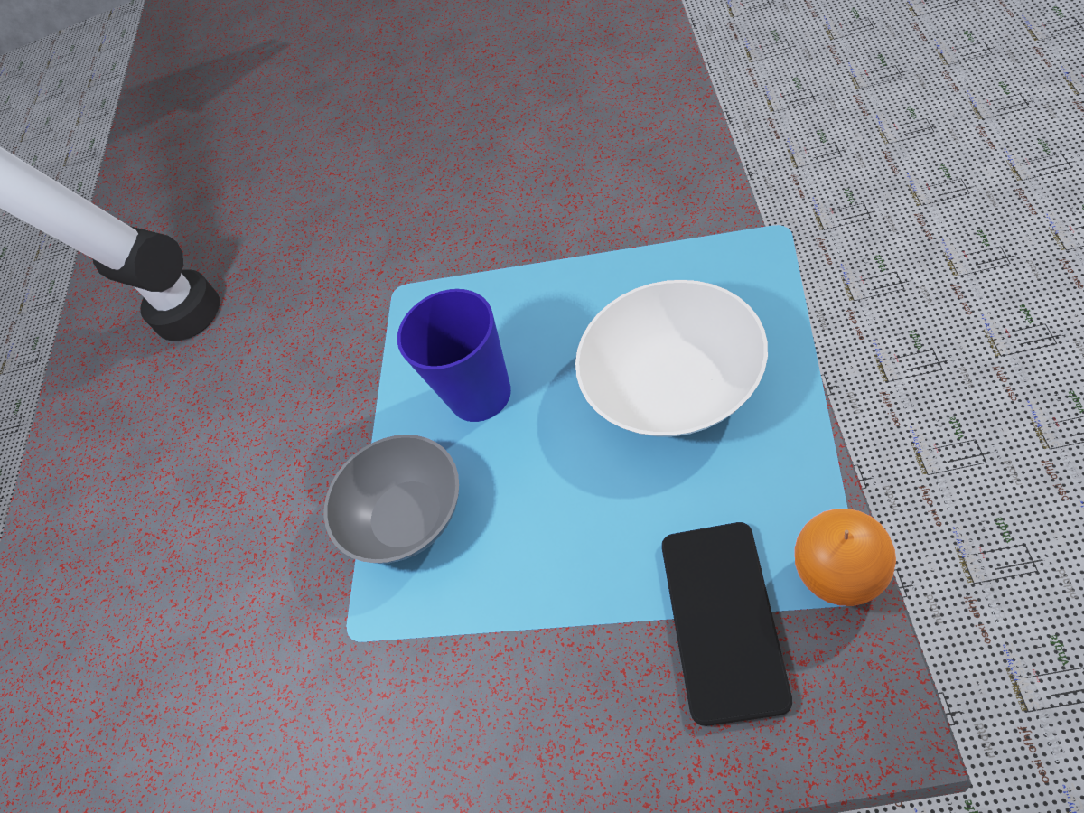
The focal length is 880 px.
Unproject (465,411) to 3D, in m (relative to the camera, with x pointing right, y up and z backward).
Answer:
(-0.066, -0.004, -0.764)

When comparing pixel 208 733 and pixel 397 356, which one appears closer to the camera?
pixel 208 733

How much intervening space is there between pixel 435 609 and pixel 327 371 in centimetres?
28.3

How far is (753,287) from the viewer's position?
2.592ft

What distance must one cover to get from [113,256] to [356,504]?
34.5cm

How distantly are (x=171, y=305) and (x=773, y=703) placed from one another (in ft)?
2.269

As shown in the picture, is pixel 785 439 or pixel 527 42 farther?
pixel 527 42

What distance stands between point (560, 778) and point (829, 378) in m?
1.357

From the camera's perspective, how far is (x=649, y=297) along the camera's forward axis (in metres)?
0.768

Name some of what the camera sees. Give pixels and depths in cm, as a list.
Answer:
- bowl (392, 499): 75.4 cm

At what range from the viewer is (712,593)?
0.638m

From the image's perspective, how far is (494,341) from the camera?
0.717 meters

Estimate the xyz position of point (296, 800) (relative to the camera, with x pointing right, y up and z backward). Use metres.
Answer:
(-0.177, -0.284, -0.636)

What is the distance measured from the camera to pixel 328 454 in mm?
802

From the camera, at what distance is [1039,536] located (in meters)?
1.526

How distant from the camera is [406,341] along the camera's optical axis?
733mm

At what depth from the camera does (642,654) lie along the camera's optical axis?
63.5 cm

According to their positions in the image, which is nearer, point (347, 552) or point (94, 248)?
point (347, 552)
